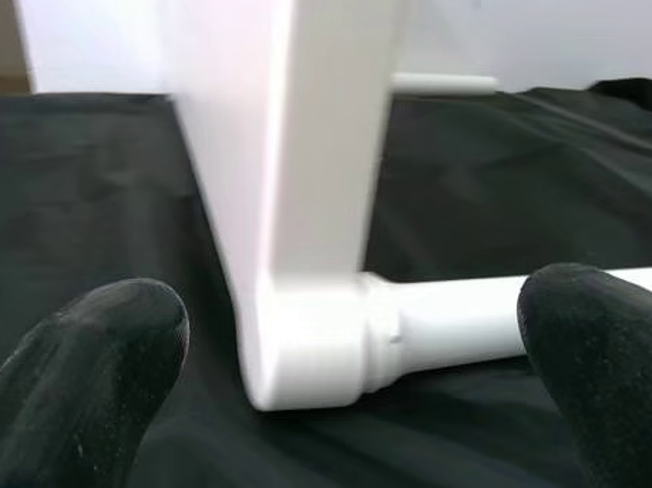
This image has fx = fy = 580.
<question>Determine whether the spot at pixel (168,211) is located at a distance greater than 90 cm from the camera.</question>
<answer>No.</answer>
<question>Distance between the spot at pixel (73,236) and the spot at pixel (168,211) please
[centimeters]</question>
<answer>6.5 cm.</answer>
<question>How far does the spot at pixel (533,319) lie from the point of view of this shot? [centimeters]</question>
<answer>9.5 cm.</answer>
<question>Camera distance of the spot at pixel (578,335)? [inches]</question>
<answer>3.3 in.</answer>
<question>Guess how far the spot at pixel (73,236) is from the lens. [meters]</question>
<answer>0.338 m.</answer>
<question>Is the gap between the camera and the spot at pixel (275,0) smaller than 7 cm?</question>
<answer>No.</answer>
